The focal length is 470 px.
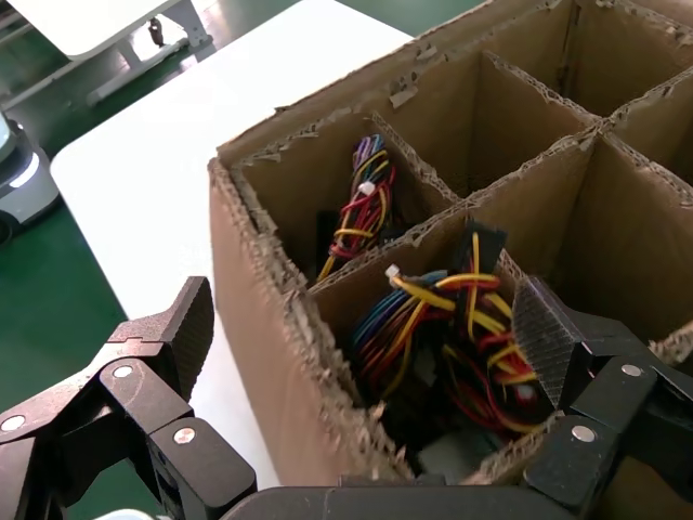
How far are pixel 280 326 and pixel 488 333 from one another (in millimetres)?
84

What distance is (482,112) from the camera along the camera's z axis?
310 mm

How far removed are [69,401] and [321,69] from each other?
77.5 cm

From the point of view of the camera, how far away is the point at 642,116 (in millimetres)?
240

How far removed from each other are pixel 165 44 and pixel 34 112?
0.661m

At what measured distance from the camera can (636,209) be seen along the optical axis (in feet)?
0.759

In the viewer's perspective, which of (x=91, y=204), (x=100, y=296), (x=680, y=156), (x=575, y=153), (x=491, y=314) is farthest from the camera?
(x=100, y=296)

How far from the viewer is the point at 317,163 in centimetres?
28.6

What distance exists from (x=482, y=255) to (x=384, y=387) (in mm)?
82

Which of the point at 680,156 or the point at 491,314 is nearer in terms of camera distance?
the point at 491,314

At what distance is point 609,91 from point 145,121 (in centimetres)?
72.6

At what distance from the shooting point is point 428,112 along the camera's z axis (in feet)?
0.982

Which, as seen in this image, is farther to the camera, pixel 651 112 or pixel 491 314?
pixel 651 112

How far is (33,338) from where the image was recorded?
1421 mm

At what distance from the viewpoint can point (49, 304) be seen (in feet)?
4.855

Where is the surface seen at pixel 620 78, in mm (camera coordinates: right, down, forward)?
(170, -113, 298)

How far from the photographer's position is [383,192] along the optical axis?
0.240m

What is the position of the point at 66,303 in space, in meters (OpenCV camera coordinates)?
(-0.896, 0.140, 1.470)

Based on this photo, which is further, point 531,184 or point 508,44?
point 508,44

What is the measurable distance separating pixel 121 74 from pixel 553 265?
2299 mm

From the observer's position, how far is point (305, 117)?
0.269m

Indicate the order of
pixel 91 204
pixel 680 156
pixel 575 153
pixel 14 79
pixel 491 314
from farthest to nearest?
pixel 14 79 → pixel 91 204 → pixel 680 156 → pixel 575 153 → pixel 491 314

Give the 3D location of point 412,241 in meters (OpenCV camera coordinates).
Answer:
(0.030, -0.009, 0.217)
